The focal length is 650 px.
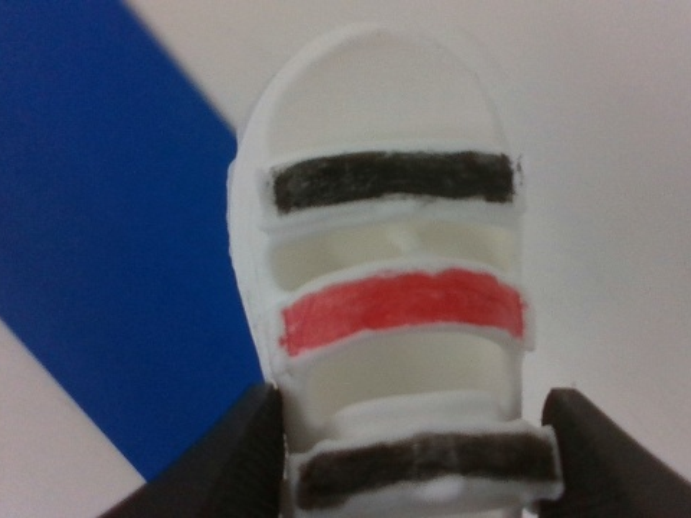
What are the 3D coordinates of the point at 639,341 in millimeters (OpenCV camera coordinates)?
(107, 30, 235)

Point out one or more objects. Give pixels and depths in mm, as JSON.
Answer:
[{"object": "shoe", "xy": [390, 289], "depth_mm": 95}, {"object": "mat", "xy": [75, 216], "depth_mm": 213}]

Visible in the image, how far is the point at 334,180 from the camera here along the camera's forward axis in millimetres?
97

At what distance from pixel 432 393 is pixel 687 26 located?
7.95 inches

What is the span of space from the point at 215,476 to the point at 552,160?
0.597ft

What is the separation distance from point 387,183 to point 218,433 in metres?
0.045

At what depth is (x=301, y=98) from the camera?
100 mm

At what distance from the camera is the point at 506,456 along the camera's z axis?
0.291 feet

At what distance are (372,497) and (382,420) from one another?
0.034 ft

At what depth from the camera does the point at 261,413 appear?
10.3cm

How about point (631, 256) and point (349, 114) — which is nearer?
point (349, 114)

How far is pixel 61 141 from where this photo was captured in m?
0.212

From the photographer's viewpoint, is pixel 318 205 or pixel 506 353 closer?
pixel 318 205

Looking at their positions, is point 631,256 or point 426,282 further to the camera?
point 631,256

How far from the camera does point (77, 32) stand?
212mm

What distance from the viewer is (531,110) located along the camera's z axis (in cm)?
22.7

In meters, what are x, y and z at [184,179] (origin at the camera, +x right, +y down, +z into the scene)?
(-0.053, -0.026, 0.217)

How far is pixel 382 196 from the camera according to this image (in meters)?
0.097
